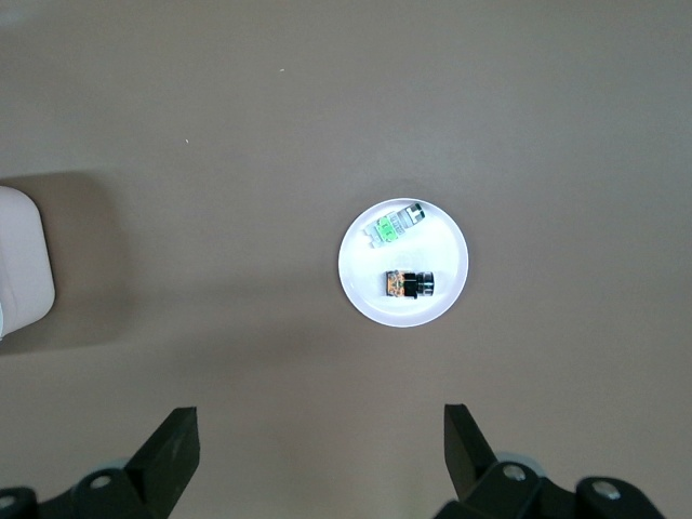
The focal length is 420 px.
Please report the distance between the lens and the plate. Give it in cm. 60.5
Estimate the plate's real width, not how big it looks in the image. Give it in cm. 18.4
